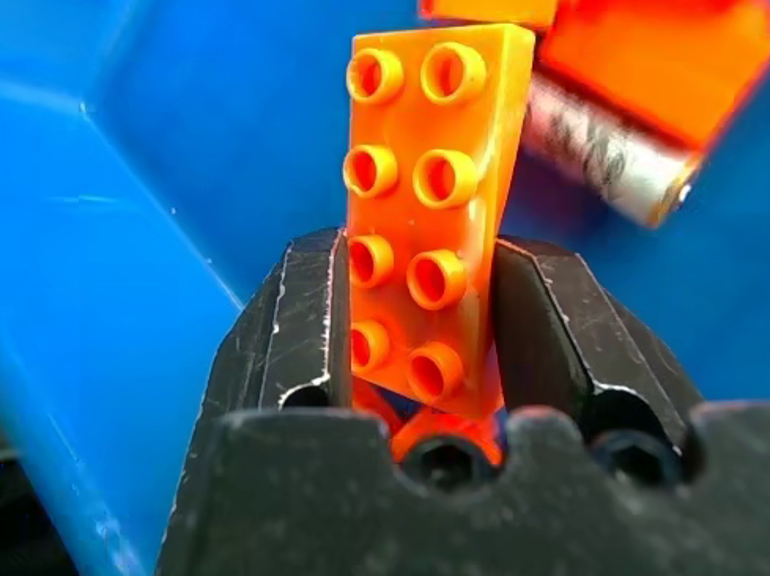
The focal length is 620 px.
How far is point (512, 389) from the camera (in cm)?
9.4
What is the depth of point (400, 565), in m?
0.049
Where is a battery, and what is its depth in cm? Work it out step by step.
Location: (641, 175)
Opposite edges: (584, 185), (618, 119)
Span in pixels = √((618 − 584)² + (185 − 119)²) = 74 px
Real span ≈ 1.2 cm
Depth = focal length × real span ÷ span in pixels = 620 × 1.2 ÷ 74 = 10.1 cm
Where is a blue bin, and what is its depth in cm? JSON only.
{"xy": [114, 36], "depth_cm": 20.9}
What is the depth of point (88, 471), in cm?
10.2
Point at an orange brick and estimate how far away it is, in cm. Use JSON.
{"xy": [438, 95], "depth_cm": 9.9}
